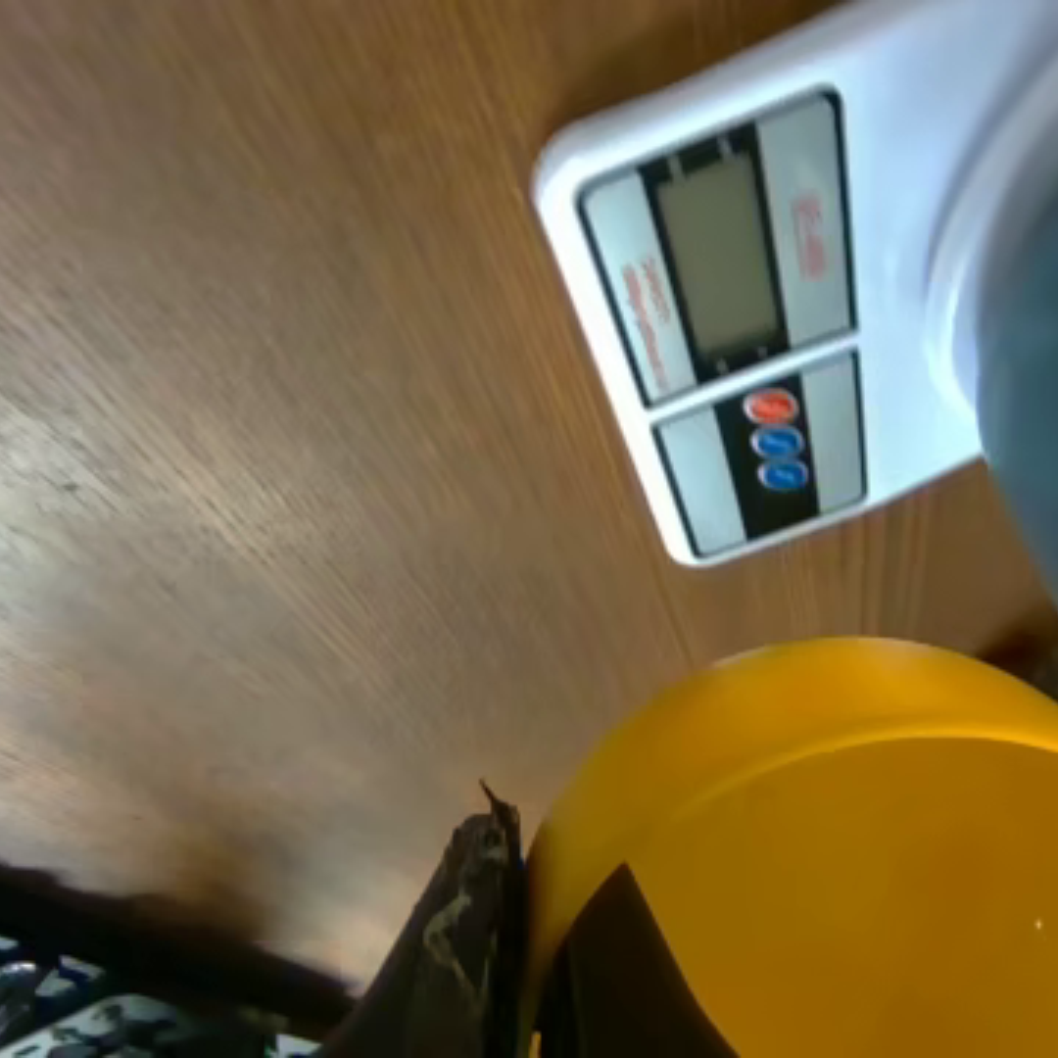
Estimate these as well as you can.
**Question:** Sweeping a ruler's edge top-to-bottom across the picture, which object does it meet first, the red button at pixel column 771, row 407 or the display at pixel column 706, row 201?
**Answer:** the display

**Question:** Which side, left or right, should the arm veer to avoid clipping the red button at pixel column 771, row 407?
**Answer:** left

